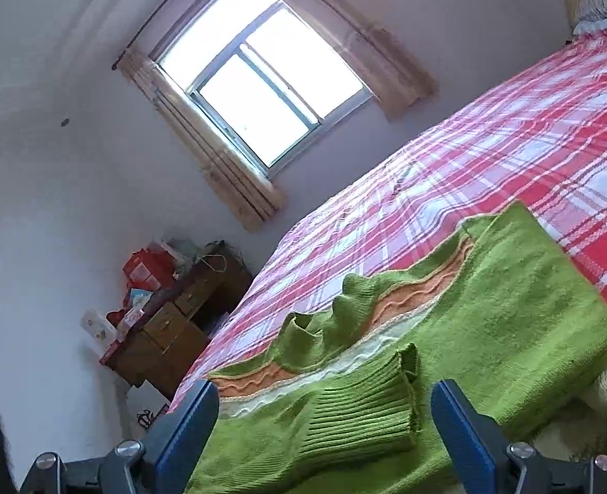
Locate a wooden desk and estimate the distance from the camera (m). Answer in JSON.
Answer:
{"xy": [174, 328], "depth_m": 1.648}

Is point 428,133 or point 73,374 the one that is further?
point 73,374

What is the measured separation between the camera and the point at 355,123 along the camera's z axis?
1962 millimetres

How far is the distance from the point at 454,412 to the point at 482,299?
0.346 feet

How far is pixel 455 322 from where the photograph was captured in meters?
0.178

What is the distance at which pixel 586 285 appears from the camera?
10.7 centimetres

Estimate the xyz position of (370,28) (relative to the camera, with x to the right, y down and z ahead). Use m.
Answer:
(0.377, -1.363, 1.613)

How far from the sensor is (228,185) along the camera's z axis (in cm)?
219.7

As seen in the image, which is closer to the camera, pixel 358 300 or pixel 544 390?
pixel 544 390

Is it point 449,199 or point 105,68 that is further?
point 105,68

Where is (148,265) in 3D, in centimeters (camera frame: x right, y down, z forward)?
(-112.0, 10.3, 213.4)

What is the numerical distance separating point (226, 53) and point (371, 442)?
2.525 metres

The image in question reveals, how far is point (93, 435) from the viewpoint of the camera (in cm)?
132.0

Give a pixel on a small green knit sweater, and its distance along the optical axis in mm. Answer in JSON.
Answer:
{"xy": [503, 334], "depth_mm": 137}

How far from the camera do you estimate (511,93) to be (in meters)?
0.699

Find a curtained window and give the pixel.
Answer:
(258, 88)

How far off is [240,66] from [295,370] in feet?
7.668

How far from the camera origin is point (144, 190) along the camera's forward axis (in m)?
2.490

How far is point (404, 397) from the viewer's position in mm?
152

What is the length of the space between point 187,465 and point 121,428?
203.2 cm
